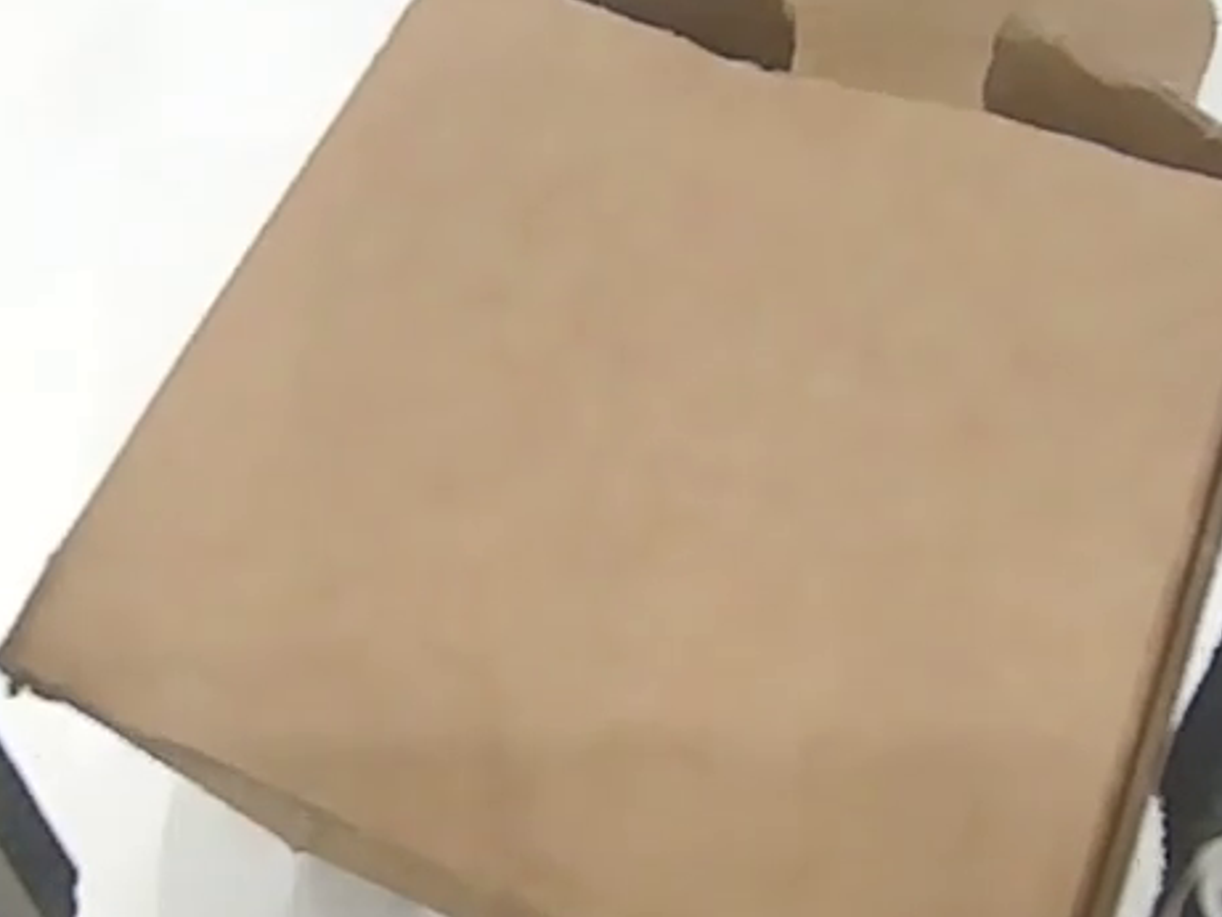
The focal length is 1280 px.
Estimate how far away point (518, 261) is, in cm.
10.4
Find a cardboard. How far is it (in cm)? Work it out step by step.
Pixel: (677, 510)
Edge pixels: (281, 204), (1192, 622)
Size in pixels = √((1192 − 281)² + (622 − 204)²) = 1002 px
Actual size ≈ 7.9 cm
Depth = focal length × actual size ÷ size in pixels = 1280 × 7.9 ÷ 1002 = 10.1 cm
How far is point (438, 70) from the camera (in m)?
0.116
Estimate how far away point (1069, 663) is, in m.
0.086
